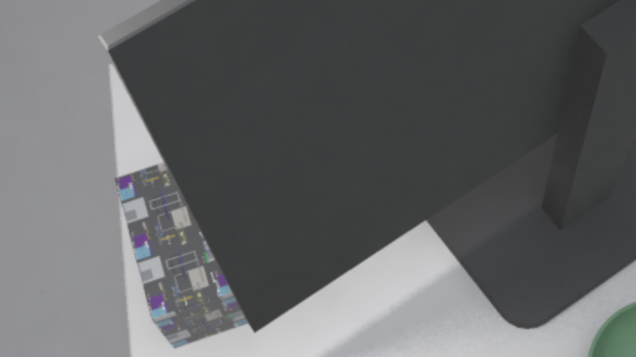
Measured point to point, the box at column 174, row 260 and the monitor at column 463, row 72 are 31.8 cm apart.
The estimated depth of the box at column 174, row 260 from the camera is 81.8 cm.
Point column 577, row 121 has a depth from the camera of 71.5 cm.
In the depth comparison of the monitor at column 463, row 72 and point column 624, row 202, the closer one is the monitor at column 463, row 72.
